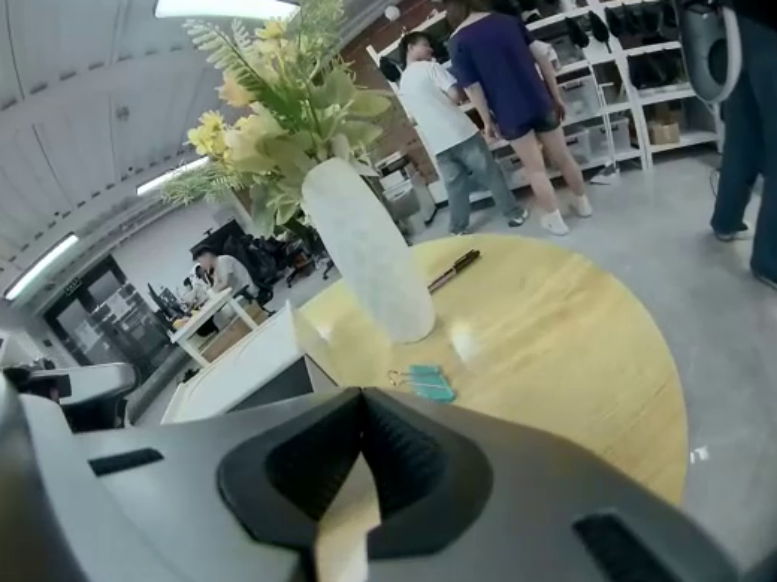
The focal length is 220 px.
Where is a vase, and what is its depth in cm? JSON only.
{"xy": [368, 260], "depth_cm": 19.8}
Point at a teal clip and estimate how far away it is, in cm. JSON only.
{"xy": [431, 381], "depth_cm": 18.7}
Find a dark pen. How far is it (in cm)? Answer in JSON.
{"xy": [454, 269], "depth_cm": 30.5}
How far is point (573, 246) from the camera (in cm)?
109.2
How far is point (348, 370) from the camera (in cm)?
26.3
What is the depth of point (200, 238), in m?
4.44
